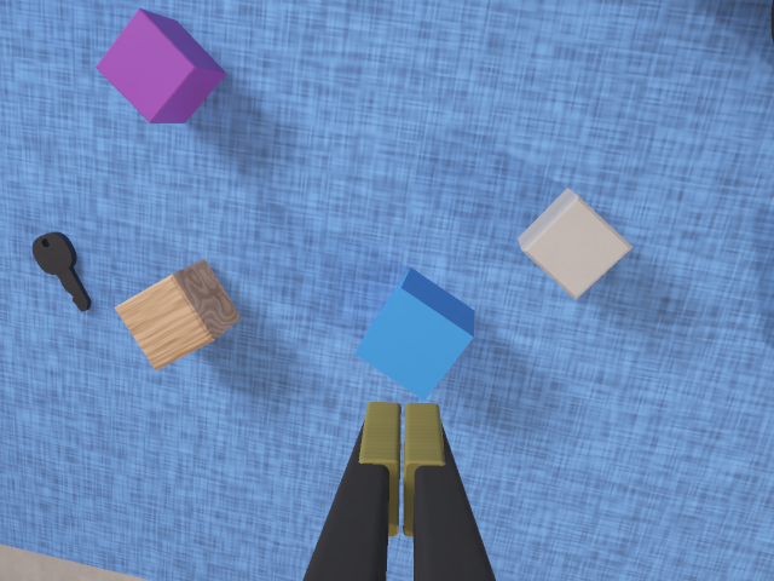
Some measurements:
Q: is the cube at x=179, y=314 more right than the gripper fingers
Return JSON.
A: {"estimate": false}
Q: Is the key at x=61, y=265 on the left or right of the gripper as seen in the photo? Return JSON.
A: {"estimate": "left"}
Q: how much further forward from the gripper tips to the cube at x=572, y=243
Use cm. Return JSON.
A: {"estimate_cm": 7.4}
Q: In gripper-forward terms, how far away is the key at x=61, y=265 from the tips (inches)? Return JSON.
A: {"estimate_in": 4.9}
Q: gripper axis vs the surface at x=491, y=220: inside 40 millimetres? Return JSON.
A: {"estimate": false}
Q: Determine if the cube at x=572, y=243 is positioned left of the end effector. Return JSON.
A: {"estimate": false}
